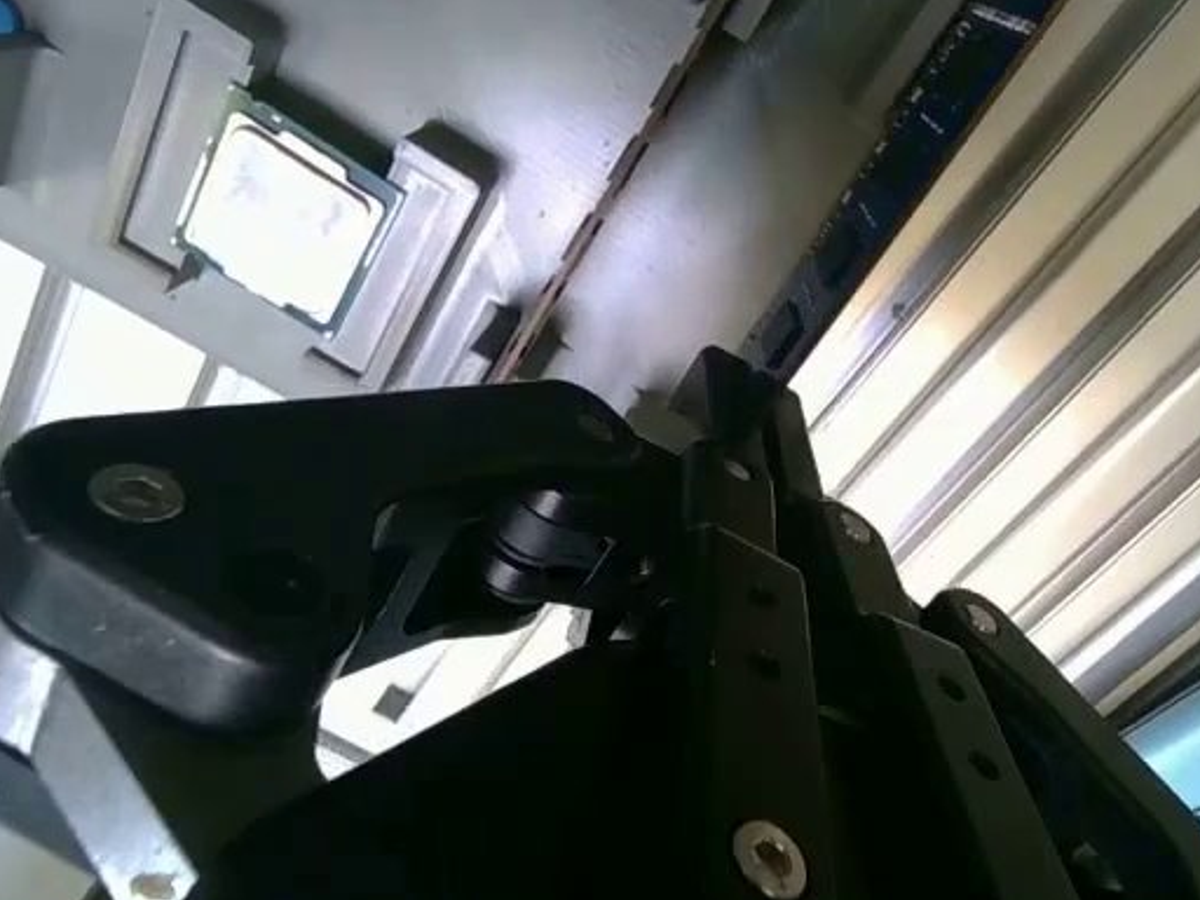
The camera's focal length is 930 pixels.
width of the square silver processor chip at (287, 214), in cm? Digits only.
3.6
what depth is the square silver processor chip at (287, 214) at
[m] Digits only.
0.182
